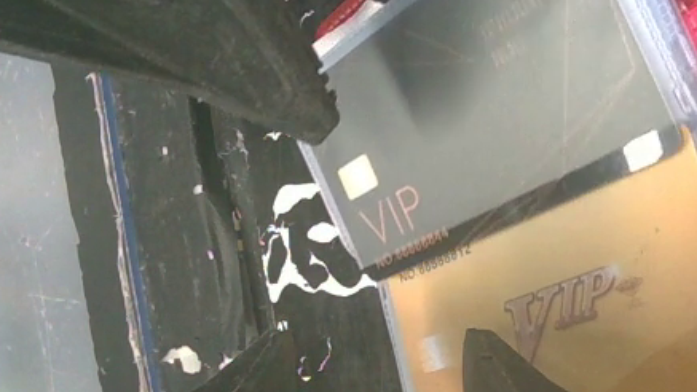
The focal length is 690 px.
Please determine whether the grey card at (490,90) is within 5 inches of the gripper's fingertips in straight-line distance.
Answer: Yes
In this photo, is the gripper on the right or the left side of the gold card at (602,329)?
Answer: Left
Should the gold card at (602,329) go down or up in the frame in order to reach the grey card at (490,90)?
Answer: Up
